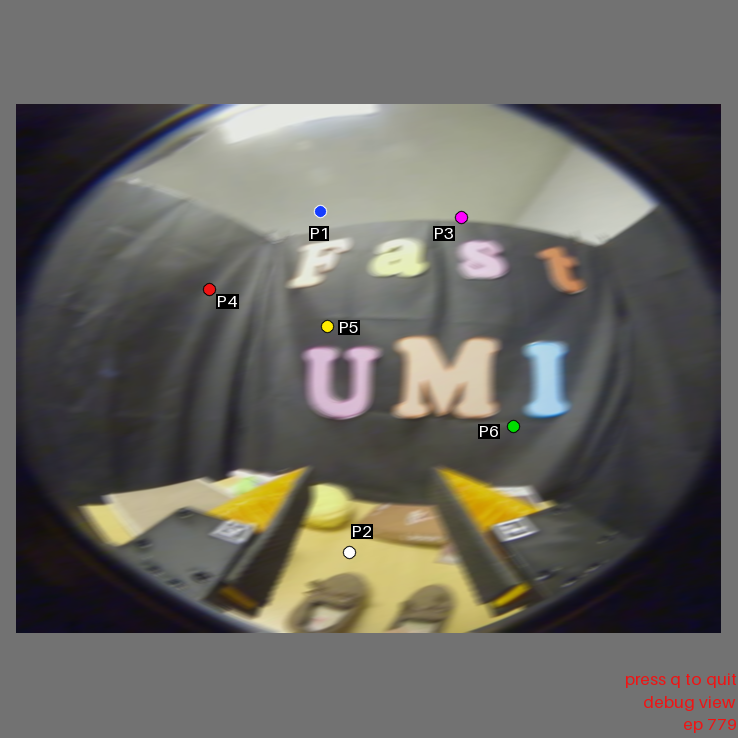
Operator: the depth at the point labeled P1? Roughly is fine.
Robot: 1364 mm.
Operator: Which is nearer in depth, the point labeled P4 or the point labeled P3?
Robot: The point labeled P4.
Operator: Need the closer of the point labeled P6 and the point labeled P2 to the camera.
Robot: The point labeled P2.
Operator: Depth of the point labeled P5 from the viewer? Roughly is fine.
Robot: 994 mm.
